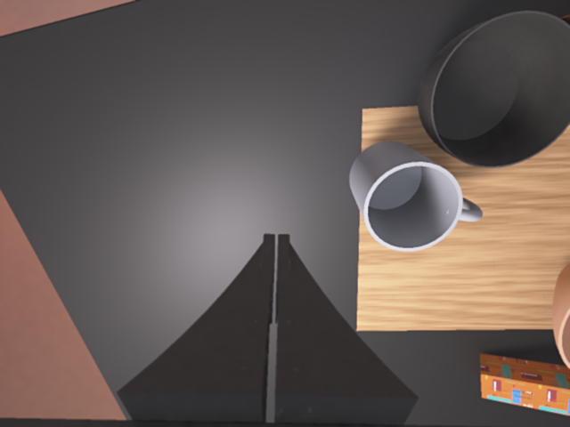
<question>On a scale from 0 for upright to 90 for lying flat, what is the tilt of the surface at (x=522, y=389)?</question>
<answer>approx. 67 degrees</answer>
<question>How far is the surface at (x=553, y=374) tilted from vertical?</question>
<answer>approx. 0 degrees</answer>
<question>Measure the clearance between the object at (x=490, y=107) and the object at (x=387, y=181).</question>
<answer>approx. 1.3 cm</answer>
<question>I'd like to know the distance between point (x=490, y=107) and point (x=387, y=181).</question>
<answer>approx. 11.5 cm</answer>
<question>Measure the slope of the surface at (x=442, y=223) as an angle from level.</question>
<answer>approx. 90 degrees</answer>
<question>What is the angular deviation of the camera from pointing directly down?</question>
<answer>approx. 23 degrees</answer>
